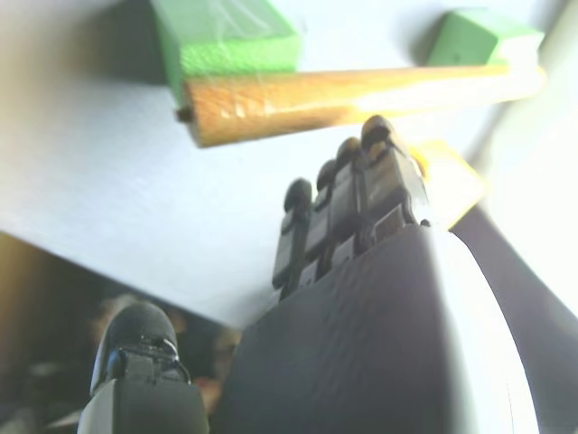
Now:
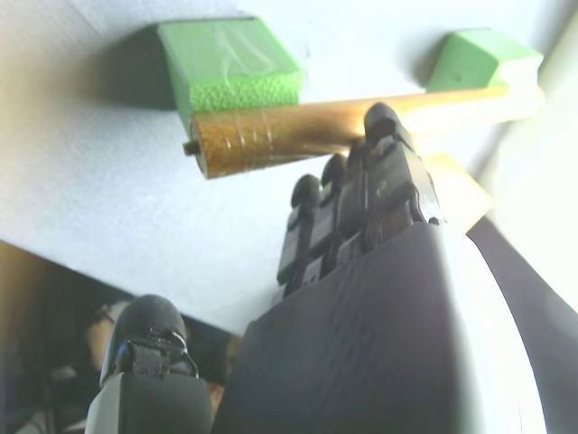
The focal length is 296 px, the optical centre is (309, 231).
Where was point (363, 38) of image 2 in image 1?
[361, 13]
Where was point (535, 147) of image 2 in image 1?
[531, 134]
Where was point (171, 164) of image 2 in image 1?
[163, 143]
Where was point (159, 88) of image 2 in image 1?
[150, 61]
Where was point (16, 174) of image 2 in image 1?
[2, 151]
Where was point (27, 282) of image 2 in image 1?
[16, 267]
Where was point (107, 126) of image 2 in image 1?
[96, 100]
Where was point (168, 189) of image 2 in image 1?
[161, 170]
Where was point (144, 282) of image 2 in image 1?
[137, 269]
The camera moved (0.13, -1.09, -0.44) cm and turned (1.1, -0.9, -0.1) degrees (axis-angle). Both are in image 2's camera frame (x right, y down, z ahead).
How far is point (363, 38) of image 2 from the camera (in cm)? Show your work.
Match in image 1: (361, 13)
Lens distortion: small
Without the rotation = (361, 13) rotated by (-1.1, 0.9, 0.1) degrees = (365, 21)
Parallax in y = 21 − 38 = -17 px
Pixels from centre = 21 − 231 = -210 px
Depth = (focal length × move down − pixels from centre × move ahead) ÷ parallax = (296 × (-1.09) − (-210) × (-0.44)) ÷ (-17) = (-322.64 − 92.4) ÷ (-17) = -415.04 ÷ (-17) = 24.4 cm
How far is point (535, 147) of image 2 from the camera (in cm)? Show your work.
Match in image 1: (531, 134)
Lens distortion: small
Without the rotation = (531, 134) rotated by (-1.1, 0.9, 0.1) degrees = (537, 140)
Parallax in y = 140 − 147 = -7 px, too small to triangulate
Depth by eye ≈ 44.6 cm
